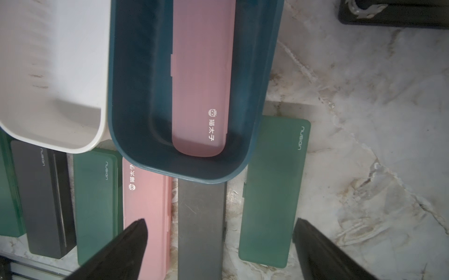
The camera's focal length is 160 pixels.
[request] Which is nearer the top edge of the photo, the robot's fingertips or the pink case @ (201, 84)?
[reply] the pink case @ (201, 84)
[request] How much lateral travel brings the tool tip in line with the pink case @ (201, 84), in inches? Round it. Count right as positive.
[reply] -1
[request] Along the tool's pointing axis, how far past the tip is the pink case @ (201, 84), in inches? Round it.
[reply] 5
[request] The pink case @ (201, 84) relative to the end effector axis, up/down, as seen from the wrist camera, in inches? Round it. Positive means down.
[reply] -2
